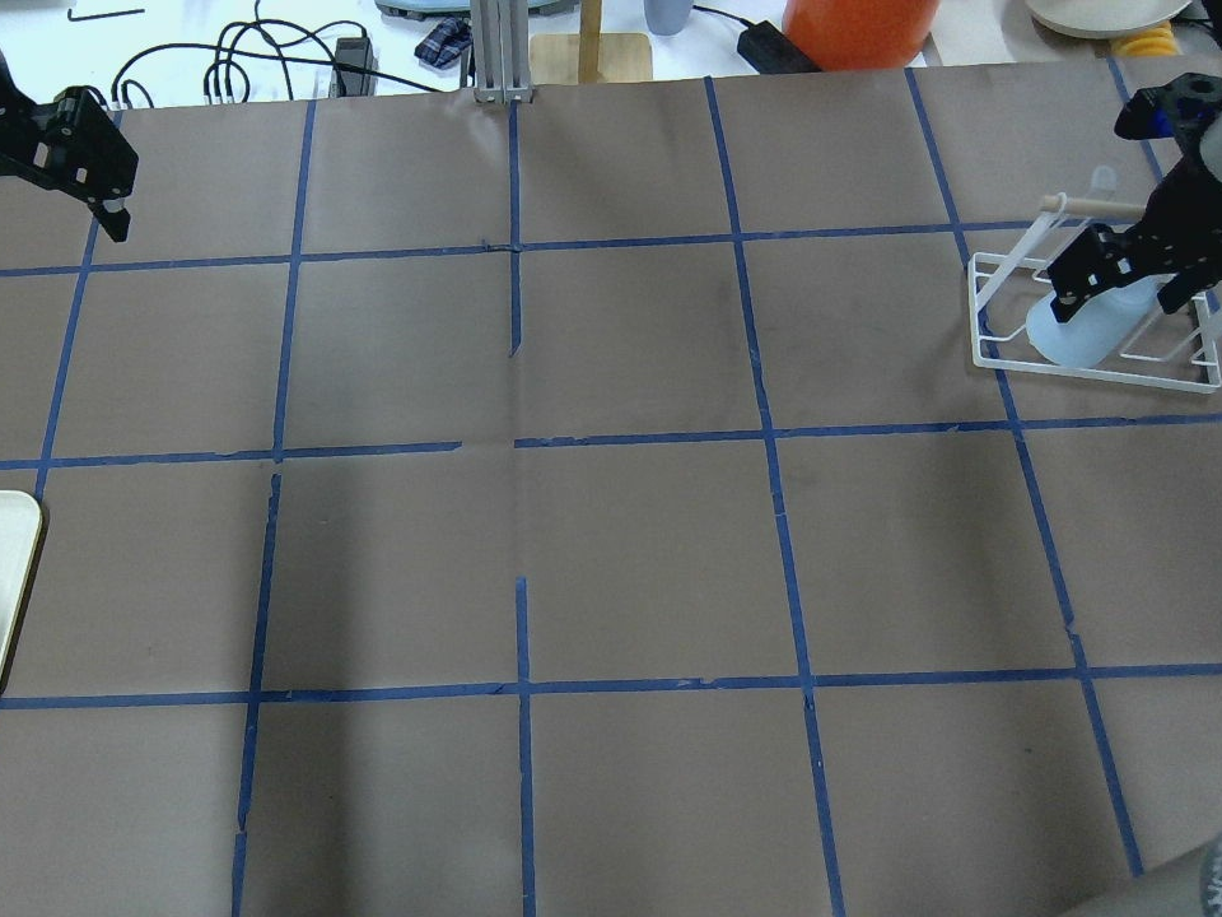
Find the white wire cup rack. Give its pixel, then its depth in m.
(998, 284), 0.886 m
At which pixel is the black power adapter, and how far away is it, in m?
(354, 73), 1.177 m
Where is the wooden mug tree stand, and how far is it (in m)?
(593, 55), 1.150 m
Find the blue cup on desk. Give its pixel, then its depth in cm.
(663, 17), 117.8 cm
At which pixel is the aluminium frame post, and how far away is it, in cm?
(500, 28), 97.2 cm
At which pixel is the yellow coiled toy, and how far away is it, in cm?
(1158, 41), 110.1 cm
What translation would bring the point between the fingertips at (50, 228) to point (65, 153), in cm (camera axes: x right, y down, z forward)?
3.8, -2.7, -5.9
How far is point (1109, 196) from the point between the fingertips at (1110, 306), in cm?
9.5
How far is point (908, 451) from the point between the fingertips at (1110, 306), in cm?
20.3
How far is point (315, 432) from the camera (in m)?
0.904
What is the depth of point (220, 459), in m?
0.898
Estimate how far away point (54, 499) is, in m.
0.883
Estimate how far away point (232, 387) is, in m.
0.932
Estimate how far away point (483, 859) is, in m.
0.724
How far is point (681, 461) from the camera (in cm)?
86.5
